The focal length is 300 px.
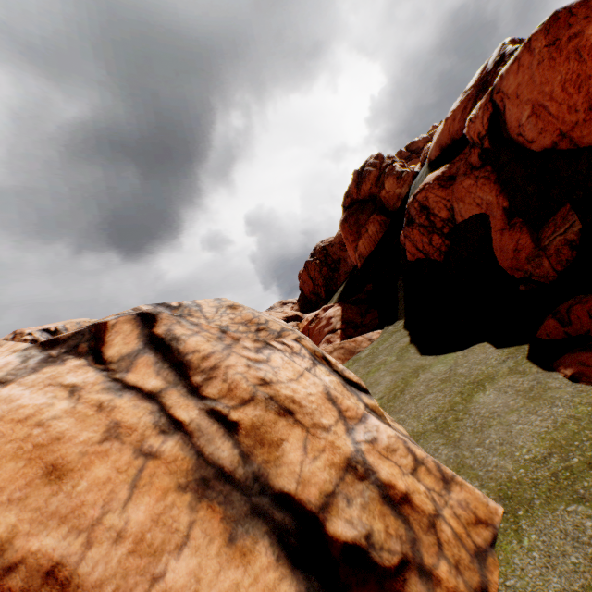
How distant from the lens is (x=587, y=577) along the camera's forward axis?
3789mm

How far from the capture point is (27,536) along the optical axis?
312 cm

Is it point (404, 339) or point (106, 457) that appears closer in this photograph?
point (106, 457)

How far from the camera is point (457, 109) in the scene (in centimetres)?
1716

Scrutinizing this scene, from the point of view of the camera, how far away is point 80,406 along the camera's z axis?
4.38m

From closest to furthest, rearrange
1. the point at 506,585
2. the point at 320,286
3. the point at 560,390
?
the point at 506,585 < the point at 560,390 < the point at 320,286

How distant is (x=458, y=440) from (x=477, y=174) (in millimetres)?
12760

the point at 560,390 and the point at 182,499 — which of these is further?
the point at 560,390

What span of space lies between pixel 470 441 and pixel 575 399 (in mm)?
2358

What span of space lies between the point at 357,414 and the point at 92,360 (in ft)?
16.7

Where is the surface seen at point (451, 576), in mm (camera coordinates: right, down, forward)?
(2176, 3920, 4133)

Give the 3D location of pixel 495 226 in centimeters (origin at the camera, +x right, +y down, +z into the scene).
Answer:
(890, -312, 1322)

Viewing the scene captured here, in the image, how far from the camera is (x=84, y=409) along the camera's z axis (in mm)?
4352

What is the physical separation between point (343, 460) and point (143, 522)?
9.74 feet

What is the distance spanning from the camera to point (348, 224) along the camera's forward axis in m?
35.2

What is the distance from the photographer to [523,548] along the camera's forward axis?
14.6ft

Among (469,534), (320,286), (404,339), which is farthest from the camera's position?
(320,286)

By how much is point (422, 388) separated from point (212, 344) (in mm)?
7841

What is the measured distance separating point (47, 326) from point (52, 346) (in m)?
52.6

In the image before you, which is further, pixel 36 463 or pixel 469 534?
pixel 469 534

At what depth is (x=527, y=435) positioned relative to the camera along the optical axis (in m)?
6.16

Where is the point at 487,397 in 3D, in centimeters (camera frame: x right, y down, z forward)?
(523, 276, 806)

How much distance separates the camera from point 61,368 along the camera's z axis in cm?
491
